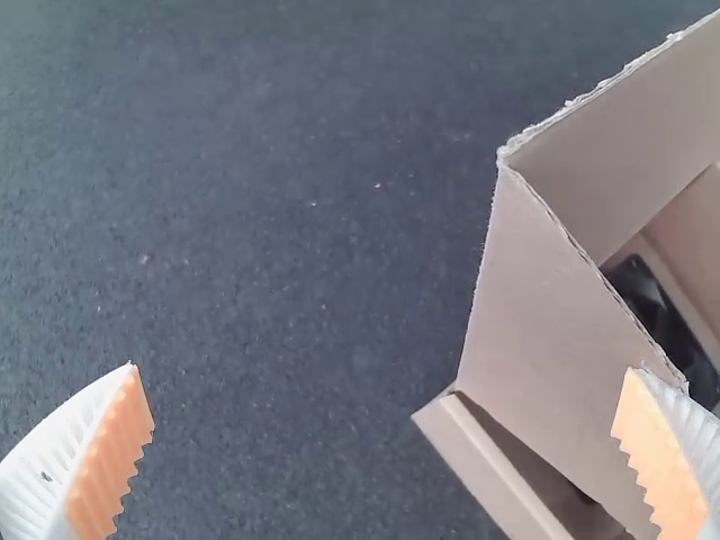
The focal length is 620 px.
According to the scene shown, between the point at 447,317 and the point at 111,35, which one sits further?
the point at 111,35

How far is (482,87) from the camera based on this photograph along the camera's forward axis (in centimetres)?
35.7

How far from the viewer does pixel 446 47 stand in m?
0.365

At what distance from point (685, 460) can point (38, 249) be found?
1.080 ft

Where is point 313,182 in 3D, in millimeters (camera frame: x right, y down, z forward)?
(-40, -52, 327)

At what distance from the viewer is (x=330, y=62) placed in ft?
1.156

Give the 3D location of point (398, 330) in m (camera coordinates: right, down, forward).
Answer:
(0.005, 0.024, 0.307)

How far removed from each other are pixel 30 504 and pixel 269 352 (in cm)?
21.7

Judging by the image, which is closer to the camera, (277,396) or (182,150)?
(277,396)

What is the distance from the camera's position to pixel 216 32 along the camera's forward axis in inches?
13.93

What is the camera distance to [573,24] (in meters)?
0.385

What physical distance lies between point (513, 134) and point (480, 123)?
0.066 feet

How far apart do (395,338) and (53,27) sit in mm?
328

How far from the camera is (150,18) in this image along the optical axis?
0.355 metres

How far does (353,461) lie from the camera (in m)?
0.285

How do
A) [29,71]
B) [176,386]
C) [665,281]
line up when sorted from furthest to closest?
1. [29,71]
2. [665,281]
3. [176,386]

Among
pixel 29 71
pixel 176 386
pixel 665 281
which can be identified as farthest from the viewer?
pixel 29 71

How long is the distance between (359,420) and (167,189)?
160 millimetres

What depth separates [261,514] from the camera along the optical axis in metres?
0.272

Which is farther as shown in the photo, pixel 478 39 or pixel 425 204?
pixel 478 39

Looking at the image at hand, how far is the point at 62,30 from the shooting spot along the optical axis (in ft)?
1.142

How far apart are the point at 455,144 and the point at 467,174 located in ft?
0.066

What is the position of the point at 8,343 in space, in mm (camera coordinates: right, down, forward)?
(-212, 35, 282)
